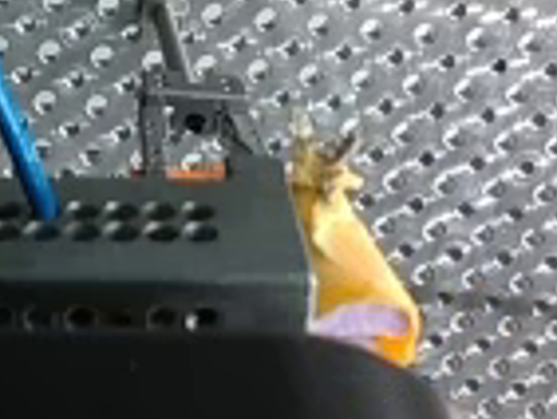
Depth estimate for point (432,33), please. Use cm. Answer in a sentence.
Relative to the camera, point (432,33) sits at a depth of 46.1 centimetres.
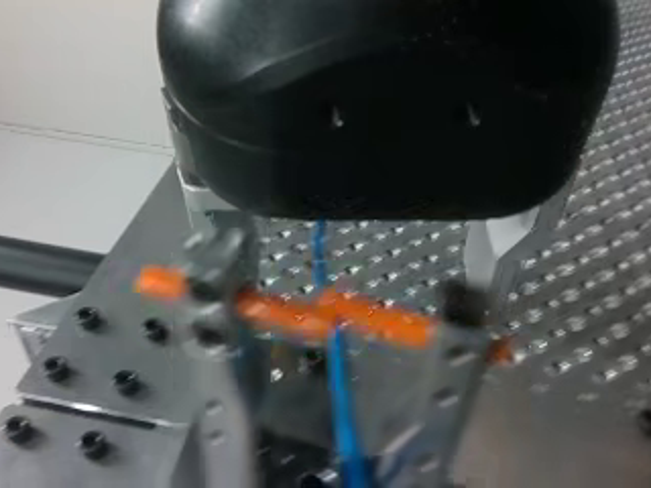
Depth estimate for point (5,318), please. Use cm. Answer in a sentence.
Relative to the camera, point (5,318) sits at a depth of 124.3 centimetres.
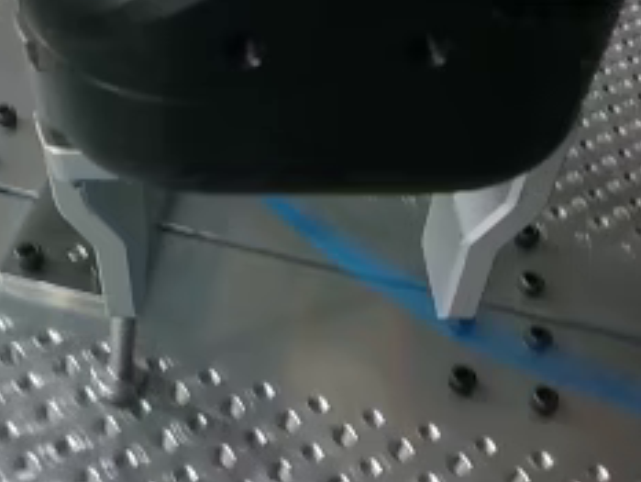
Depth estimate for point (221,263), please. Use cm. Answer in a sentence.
Relative to the camera, point (221,263) sits at a depth of 34.2 centimetres.
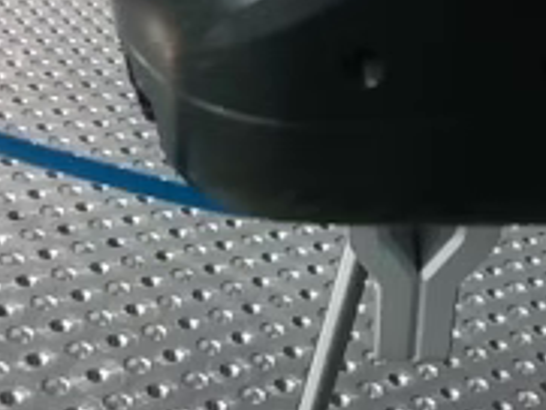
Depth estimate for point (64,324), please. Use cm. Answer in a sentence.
Relative to the camera, point (64,324) sits at a depth of 32.5 centimetres.
